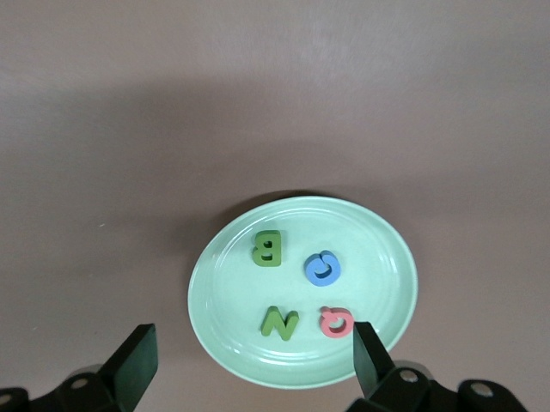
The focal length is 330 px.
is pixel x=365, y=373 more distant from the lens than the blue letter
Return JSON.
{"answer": false}
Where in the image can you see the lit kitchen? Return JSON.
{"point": null}
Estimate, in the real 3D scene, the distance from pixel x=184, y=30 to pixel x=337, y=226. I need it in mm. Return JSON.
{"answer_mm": 189}
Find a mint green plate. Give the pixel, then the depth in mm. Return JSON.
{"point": [215, 282], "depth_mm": 294}
